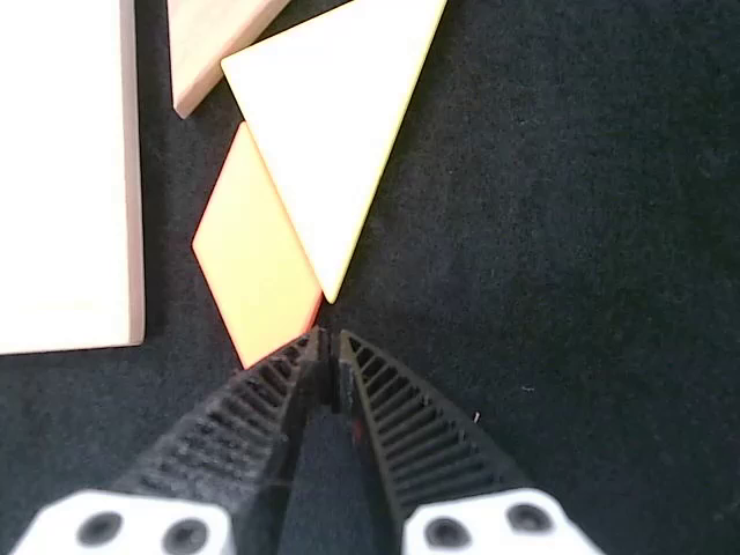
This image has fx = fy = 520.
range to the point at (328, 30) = 135 mm
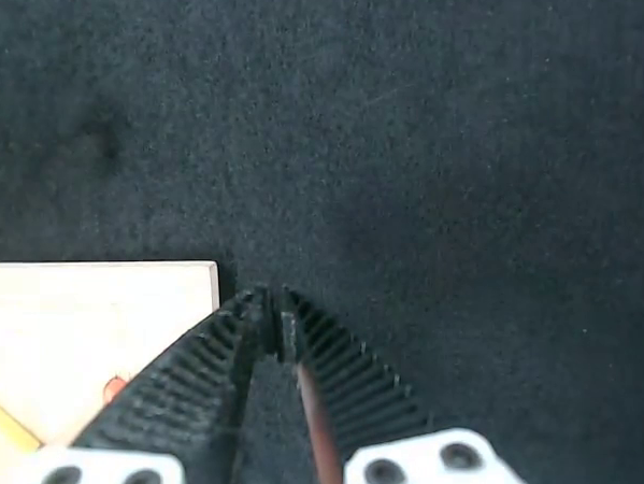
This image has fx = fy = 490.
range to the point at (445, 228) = 145 mm
